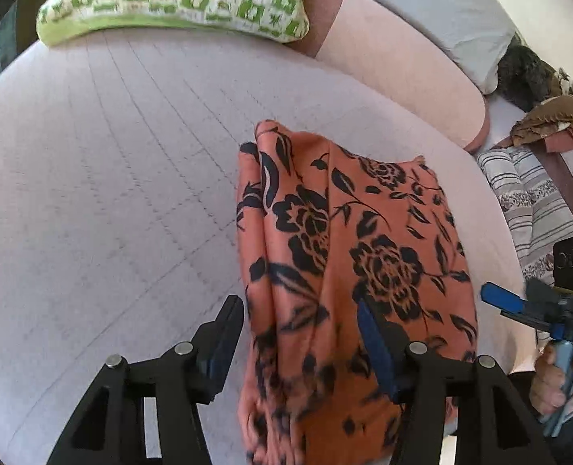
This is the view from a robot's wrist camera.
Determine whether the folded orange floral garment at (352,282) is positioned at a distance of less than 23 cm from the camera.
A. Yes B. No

A.

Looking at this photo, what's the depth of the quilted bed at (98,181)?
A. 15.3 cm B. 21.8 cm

A.

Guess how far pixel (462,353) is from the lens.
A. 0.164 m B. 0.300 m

A.

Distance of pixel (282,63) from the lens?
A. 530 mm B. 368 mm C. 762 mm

B.

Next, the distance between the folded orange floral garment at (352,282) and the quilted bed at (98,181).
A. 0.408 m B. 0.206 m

B.

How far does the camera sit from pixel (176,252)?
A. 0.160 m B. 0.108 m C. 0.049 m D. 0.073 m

A.

